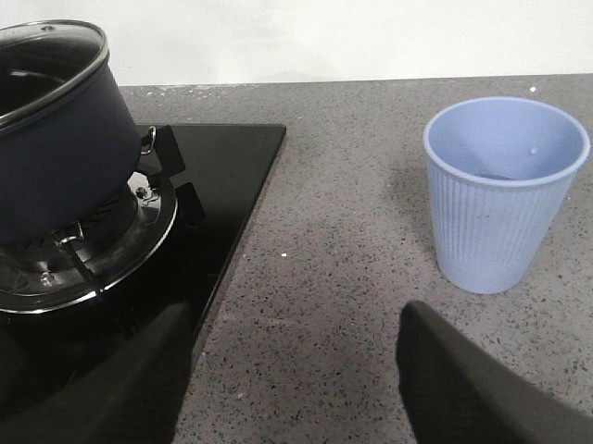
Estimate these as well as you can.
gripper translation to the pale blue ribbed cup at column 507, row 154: right 132 mm, up 4 mm and forward 180 mm
